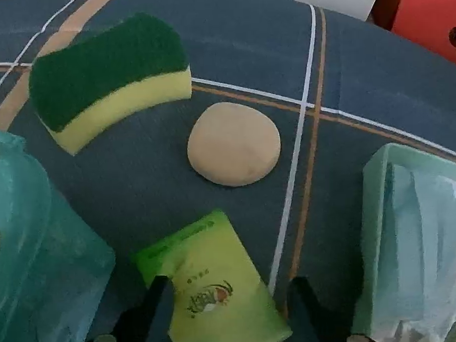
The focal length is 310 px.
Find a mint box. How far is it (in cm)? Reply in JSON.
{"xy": [374, 183], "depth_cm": 14.4}
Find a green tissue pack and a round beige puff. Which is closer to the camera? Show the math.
Green tissue pack: pixel (219, 303), depth ≈ 11.9 cm
Round beige puff: pixel (234, 146), depth ≈ 16.2 cm
Comparison: 11.9 < 16.2
Closer: green tissue pack
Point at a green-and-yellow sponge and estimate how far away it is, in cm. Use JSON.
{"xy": [110, 78], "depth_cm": 15.5}
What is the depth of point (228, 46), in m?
0.208
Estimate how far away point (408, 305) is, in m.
0.114
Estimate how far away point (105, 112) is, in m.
0.160
